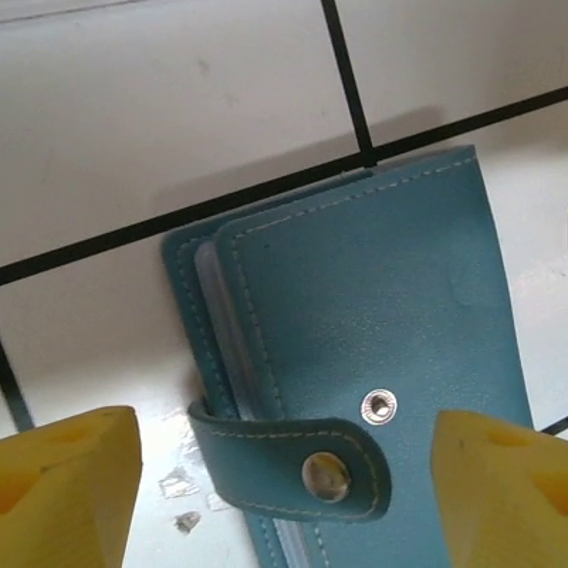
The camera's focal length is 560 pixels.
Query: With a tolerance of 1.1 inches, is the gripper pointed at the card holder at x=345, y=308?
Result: Yes
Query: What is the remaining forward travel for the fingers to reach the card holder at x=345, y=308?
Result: 3.8 centimeters
